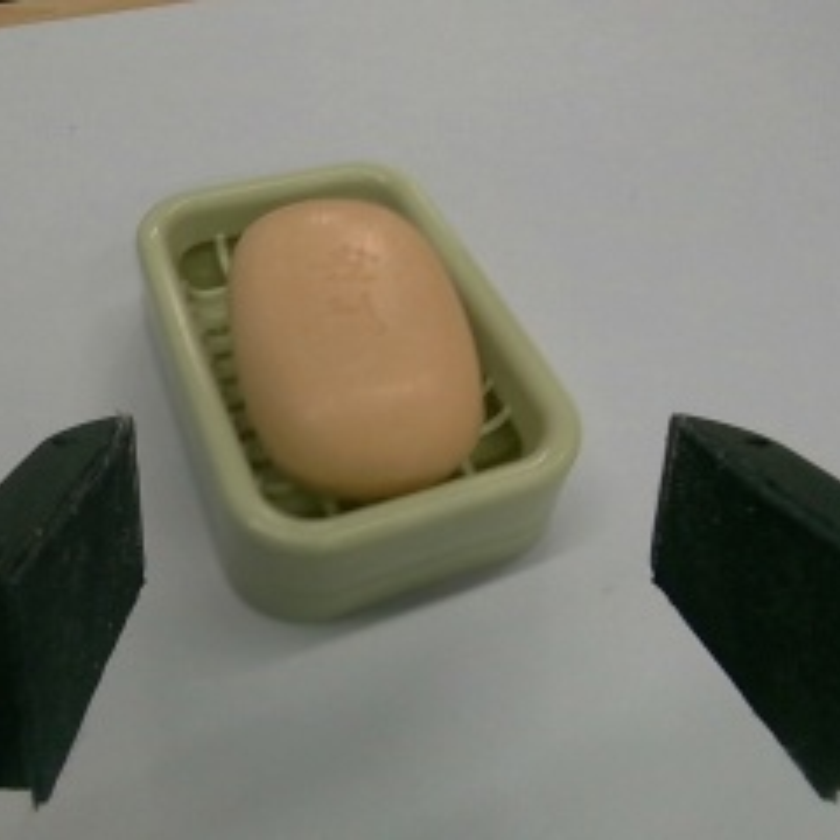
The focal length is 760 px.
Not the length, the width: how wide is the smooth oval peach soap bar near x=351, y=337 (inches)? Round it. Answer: Approximately 2 inches
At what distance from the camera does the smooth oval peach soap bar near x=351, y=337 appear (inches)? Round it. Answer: Approximately 7 inches
